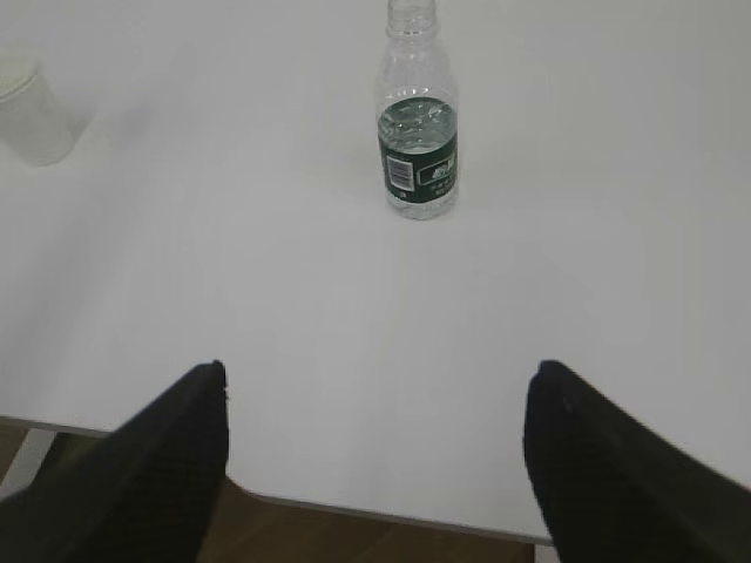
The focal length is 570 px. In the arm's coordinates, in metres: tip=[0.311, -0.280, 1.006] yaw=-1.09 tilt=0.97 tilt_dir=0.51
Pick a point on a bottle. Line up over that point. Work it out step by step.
Bottle: at (415, 85)
Spot straight below the gripper: (385, 528)
Offset right in the picture ≈ 0.027 m
Offset up in the picture ≈ 0.257 m
Picture right, in the arm's axes = (cos(yaw), sin(yaw)) = (cos(-1.09), sin(-1.09)) = (0.462, -0.887)
Picture up, in the arm's axes = (-sin(yaw), cos(yaw)) = (0.887, 0.462)
Move = offset right × picture right + offset up × picture up = 0.027 × (0.462, -0.887) + 0.257 × (0.887, 0.462) = (0.240, 0.095) m
New position = tip + move = (0.311, -0.280) + (0.240, 0.095) = (0.551, -0.185) m
Length of the move = √(0.240² + 0.095²) = 0.258 m
Lined up before the move (within 0.02 m)? 0.258 ≥ 0.02, so no
